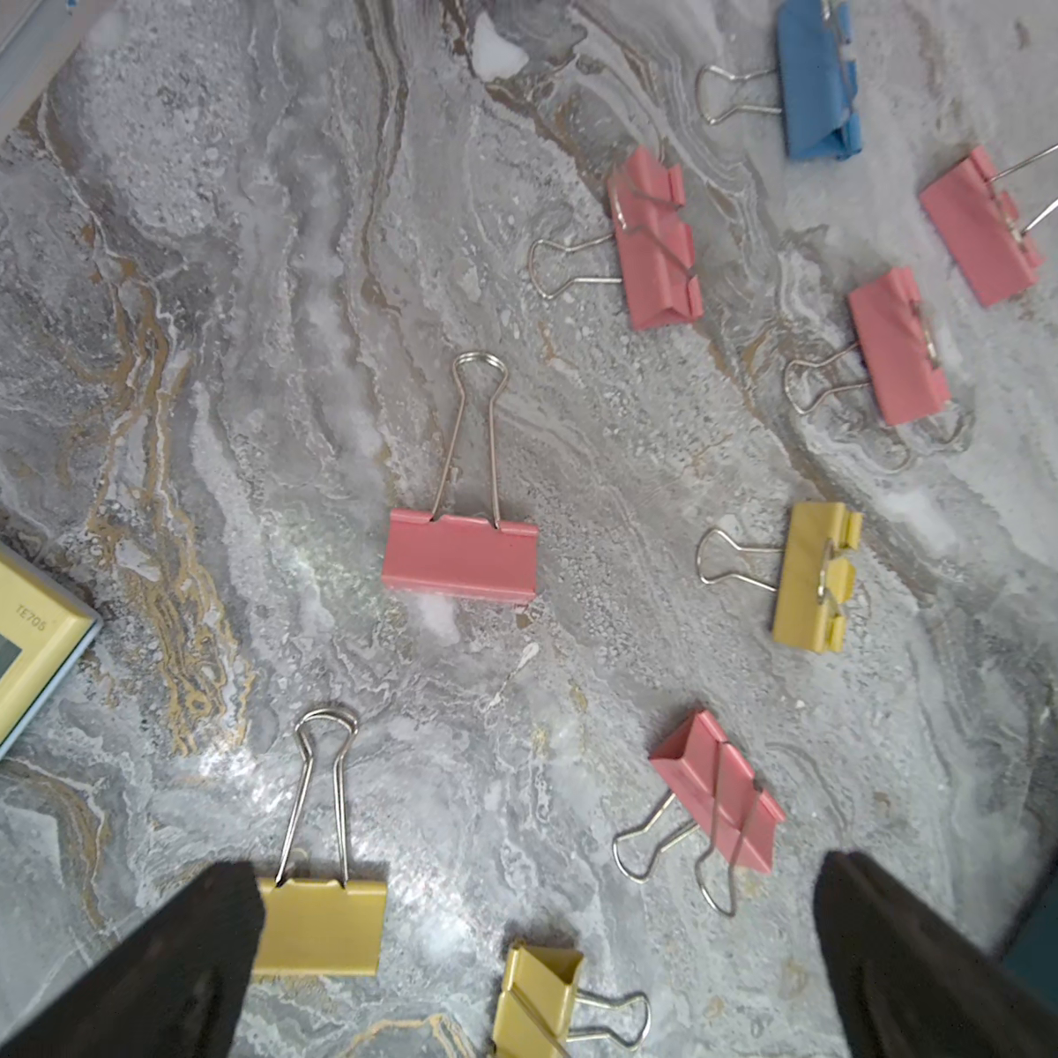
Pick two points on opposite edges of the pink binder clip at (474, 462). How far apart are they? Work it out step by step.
Actual size ≈ 8.0 cm
Edges: (457, 596), (488, 354)
Size in pixels = √((488 − 457)² + (596 − 354)²) = 244 px
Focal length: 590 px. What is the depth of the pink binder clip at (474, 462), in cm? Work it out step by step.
Distance from the camera = focal length × actual size / size in pixels = 590 × 8.0 / 244 = 19.3 cm
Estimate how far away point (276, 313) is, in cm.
19.7
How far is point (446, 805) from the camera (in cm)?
21.0
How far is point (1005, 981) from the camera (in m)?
0.065
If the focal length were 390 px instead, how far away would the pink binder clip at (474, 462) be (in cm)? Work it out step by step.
Distance from the camera = focal length × actual size / size in pixels = 390 × 8.0 / 244 = 12.8 cm
